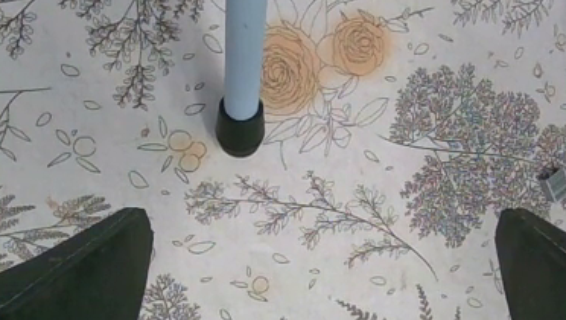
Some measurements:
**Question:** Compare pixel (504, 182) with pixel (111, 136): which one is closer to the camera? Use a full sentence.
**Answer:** From the camera's viewpoint, the closer of pixel (504, 182) and pixel (111, 136) is pixel (111, 136).

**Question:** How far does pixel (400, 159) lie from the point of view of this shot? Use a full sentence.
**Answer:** Pixel (400, 159) appears at a camera distance of 12.2 inches.

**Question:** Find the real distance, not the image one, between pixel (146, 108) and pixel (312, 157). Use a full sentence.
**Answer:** A string stretched from pixel (146, 108) to pixel (312, 157) would measure 3.0 inches.

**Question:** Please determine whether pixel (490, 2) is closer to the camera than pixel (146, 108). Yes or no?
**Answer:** No

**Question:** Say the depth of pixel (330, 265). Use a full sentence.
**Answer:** The image puts pixel (330, 265) at a depth of 11.9 inches.

